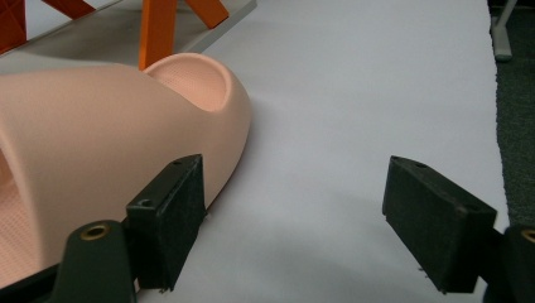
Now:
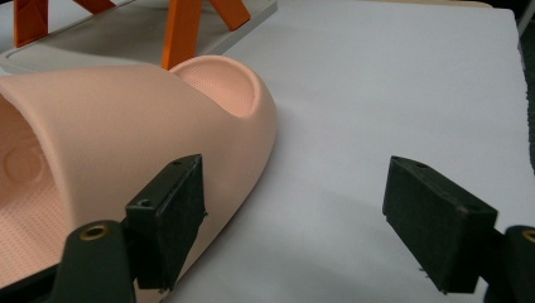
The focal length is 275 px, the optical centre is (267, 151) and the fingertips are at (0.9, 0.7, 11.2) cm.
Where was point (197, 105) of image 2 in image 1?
[166, 102]
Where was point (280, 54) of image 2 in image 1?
[259, 50]
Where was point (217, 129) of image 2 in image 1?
[187, 124]
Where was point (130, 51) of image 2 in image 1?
[109, 54]
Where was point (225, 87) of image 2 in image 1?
[199, 84]
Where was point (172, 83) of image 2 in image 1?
[141, 82]
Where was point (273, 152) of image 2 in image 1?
[247, 144]
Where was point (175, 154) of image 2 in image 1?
[142, 149]
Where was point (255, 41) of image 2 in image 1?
[234, 38]
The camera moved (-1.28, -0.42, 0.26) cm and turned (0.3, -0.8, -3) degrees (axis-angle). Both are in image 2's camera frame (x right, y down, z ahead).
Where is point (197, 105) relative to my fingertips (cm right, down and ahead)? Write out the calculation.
In image 1: (166, 102)
Lens distortion: small
Without the rotation = (166, 102) rotated by (-0.3, 0.8, 3) degrees = (173, 99)
Shift in x = 173 − 197 = -24 px
Pixels from centre = 173 − 267 = -94 px
Depth = (focal length × move right − pixels from centre × move ahead) ÷ shift = (275 × (-1.28) − (-94) × 0.26) ÷ (-24) = (-352 − (-24.44)) ÷ (-24) = -327.56 ÷ (-24) = 13.6 cm
Right of the camera = (x − centre x) × depth ÷ focal length = (197 − 267) × 13.6 ÷ 275 = -3.5 cm
Down from the camera = (y − centre y) × depth ÷ focal length = (105 − 151) × 13.6 ÷ 275 = -2.3 cm
Offset = (right, down, depth) − fingertips = (-3.5, -2.3, 13.6) − (0.9, 0.7, 11.2) = (-4.4, -3.0, 2.4) cm
If I closed now, would that point be between the fingertips? no
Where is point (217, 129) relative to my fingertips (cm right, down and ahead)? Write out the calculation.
In image 1: (187, 124)
Lens distortion: small
Without the rotation = (187, 124) rotated by (-0.3, 0.8, 3) degrees = (193, 122)
Shift in x = 193 − 217 = -24 px
Pixels from centre = 193 − 267 = -74 px
Depth = (focal length × move right − pixels from centre × move ahead) ÷ shift = (275 × (-1.28) − (-74) × 0.26) ÷ (-24) = (-352 − (-19.24)) ÷ (-24) = -332.76 ÷ (-24) = 13.9 cm
Right of the camera = (x − centre x) × depth ÷ focal length = (217 − 267) × 13.9 ÷ 275 = -2.5 cm
Down from the camera = (y − centre y) × depth ÷ focal length = (129 − 151) × 13.9 ÷ 275 = -1.1 cm
Offset = (right, down, depth) − fingertips = (-2.5, -1.1, 13.9) − (0.9, 0.7, 11.2) = (-3.4, -1.8, 2.7) cm
If I closed now, would that point be between the fingertips? no
